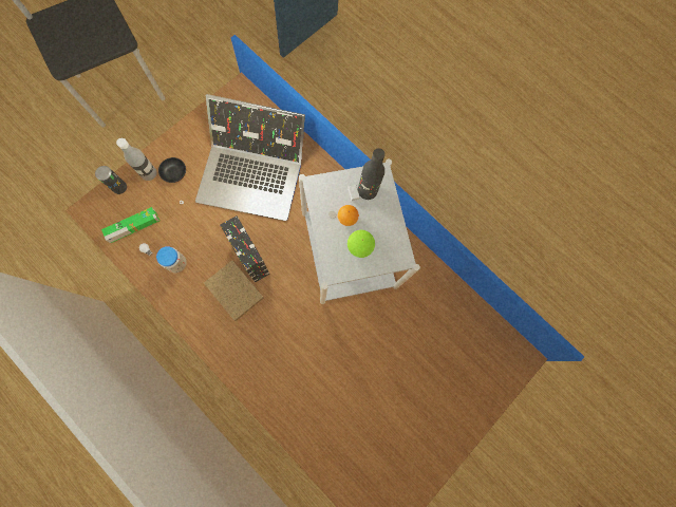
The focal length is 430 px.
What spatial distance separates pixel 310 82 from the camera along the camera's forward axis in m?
2.68

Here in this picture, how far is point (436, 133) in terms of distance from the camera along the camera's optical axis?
2641 mm

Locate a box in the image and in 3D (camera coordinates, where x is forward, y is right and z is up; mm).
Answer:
(130, 225), at (1496, -726, 98)

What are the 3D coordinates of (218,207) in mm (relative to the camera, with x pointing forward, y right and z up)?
(1565, -439, 168)

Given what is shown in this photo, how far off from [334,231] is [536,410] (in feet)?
5.68

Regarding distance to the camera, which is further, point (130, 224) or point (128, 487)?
point (130, 224)

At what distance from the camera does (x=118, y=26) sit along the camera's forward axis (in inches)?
85.79

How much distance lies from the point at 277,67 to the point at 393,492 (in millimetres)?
2419

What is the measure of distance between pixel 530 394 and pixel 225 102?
81.53 inches

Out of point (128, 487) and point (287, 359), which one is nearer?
point (128, 487)

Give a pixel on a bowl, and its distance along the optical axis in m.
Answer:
(172, 170), 1.591 m

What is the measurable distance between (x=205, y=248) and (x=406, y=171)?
144.3 cm

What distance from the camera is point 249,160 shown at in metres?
1.61

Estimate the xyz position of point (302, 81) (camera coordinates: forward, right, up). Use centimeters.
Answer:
(268.2, -22.2, 107.6)

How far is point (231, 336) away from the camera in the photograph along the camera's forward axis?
1459mm

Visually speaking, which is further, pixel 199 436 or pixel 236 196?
pixel 199 436

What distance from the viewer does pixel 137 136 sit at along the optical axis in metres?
2.53

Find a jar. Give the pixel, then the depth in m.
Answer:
[171, 259], 1.406 m

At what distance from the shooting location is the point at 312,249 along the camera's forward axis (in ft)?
5.06

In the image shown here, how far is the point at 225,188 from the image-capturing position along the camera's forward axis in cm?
157.6
